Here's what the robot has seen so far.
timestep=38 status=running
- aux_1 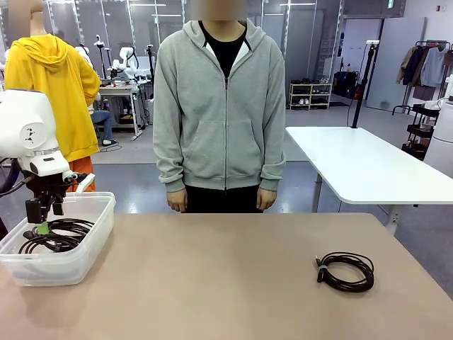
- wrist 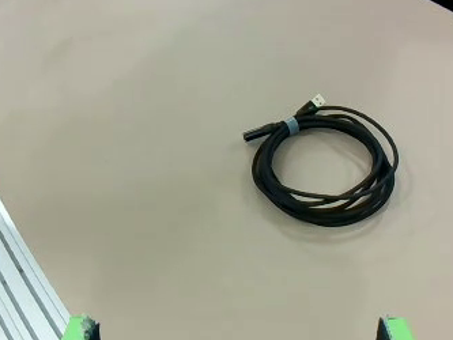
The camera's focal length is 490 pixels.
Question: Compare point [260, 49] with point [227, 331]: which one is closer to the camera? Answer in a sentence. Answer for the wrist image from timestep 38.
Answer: That would be point [227, 331].

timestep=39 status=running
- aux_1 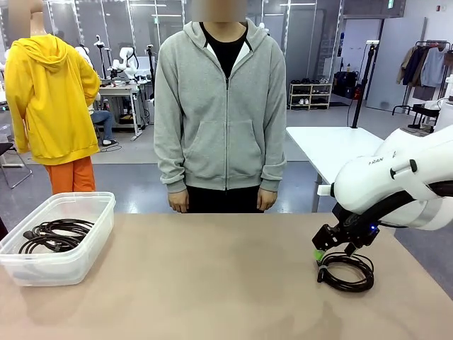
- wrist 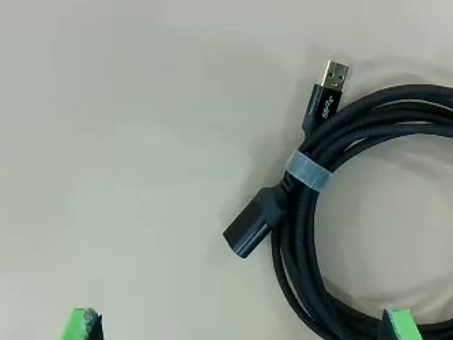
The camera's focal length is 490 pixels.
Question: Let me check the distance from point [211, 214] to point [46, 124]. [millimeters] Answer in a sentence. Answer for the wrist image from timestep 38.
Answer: My estimate is 257 millimetres.

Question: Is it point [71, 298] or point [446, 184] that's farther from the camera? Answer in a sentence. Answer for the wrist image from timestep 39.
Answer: That's point [71, 298].

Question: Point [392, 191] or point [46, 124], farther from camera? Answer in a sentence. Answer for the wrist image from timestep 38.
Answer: That's point [46, 124].

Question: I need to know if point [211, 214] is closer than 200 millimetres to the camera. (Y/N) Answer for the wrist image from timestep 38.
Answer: N.

